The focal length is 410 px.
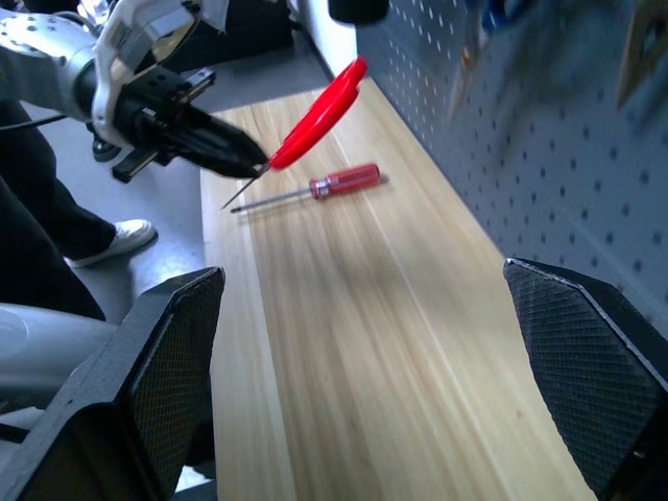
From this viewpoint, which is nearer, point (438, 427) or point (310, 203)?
point (438, 427)

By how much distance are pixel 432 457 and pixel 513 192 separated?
0.224 metres

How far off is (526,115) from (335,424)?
0.271 meters

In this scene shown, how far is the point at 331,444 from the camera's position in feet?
0.983

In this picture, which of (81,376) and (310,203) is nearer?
(81,376)

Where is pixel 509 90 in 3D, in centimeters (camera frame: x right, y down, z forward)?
(14.0, -12.3, 31.6)

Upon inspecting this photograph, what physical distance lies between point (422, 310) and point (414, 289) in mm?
23

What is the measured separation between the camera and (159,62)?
0.969 feet

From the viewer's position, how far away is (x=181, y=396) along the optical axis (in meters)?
0.074

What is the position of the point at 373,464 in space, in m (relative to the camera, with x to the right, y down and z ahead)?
(0.031, 0.150, 0.286)

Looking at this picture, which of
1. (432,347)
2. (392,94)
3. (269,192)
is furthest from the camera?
(392,94)

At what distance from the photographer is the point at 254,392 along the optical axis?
334 mm

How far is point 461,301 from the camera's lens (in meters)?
0.366

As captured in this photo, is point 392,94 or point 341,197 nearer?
point 341,197

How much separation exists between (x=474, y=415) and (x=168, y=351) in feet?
0.933

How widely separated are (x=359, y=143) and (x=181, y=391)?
0.508 meters

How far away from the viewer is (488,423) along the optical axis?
0.963 ft

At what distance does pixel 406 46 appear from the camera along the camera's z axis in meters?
0.495

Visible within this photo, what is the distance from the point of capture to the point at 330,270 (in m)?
0.410

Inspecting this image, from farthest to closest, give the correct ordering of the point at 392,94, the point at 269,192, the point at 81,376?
the point at 392,94 > the point at 269,192 > the point at 81,376

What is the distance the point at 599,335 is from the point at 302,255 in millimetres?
367

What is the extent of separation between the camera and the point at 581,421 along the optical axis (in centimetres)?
7.4

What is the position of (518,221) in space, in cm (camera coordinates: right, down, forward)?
(16.5, -2.4, 35.7)
